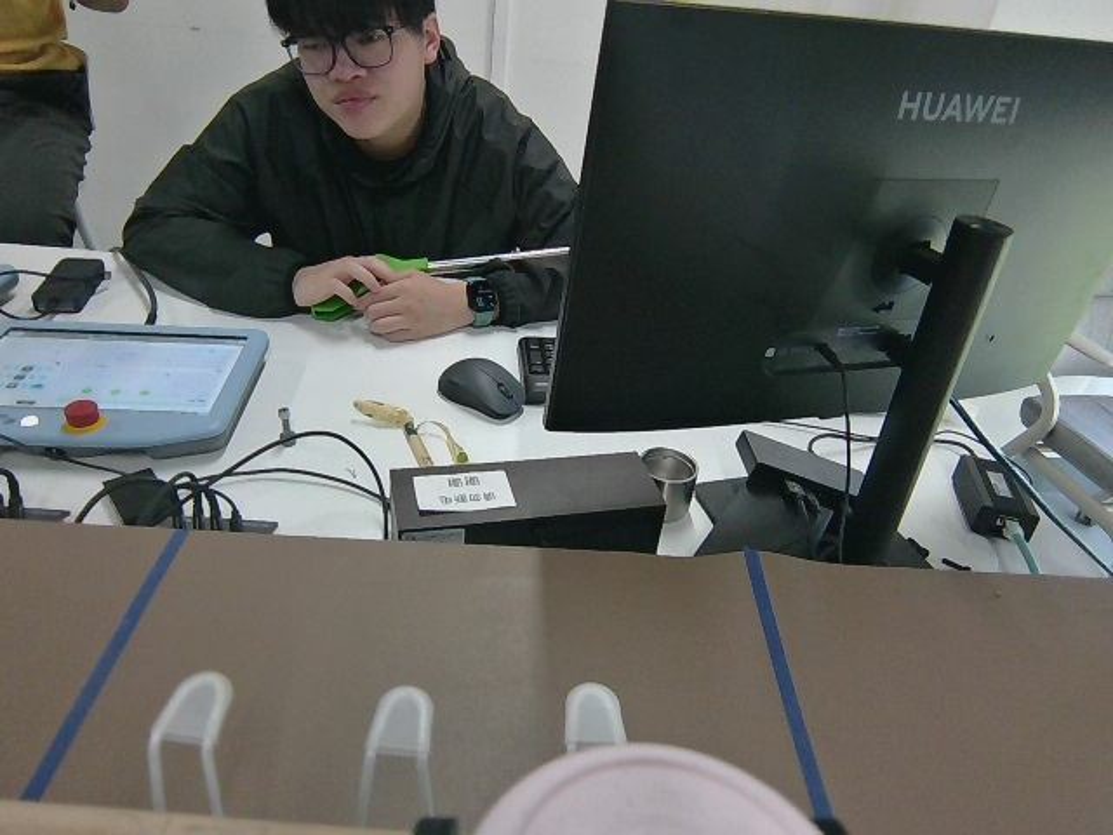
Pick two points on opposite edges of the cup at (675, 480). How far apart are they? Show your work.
Actual span: about 6.7 cm
Edges: (663, 447), (688, 512)
Span in pixels = sqrt((688 - 663)^2 + (512 - 447)^2) = 70 px
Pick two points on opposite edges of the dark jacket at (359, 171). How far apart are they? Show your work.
Actual span: about 56.9 cm
Edges: (123, 230), (537, 127)
Span in pixels = sqrt((537 - 123)^2 + (230 - 127)^2) = 427 px
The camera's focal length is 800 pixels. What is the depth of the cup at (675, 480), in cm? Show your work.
Distance from the camera = focal length * actual span / span in pixels = 800 * 6.7 / 70 = 76.6 cm
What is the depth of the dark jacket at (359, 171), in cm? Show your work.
Distance from the camera = focal length * actual span / span in pixels = 800 * 56.9 / 427 = 106.6 cm
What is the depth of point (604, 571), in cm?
55.8
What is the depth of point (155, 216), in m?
1.043
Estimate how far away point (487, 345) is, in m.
1.030
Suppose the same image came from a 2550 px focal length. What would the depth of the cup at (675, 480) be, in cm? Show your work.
Distance from the camera = focal length * actual span / span in pixels = 2550 * 6.7 / 70 = 244.1 cm
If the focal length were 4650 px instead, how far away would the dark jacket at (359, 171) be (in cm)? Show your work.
Distance from the camera = focal length * actual span / span in pixels = 4650 * 56.9 / 427 = 619.6 cm
